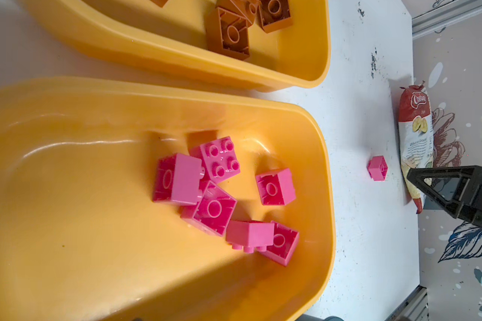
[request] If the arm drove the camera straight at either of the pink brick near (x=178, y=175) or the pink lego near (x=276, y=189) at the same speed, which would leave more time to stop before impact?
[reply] the pink lego
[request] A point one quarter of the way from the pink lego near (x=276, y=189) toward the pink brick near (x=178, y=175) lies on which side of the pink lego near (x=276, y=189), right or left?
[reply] left
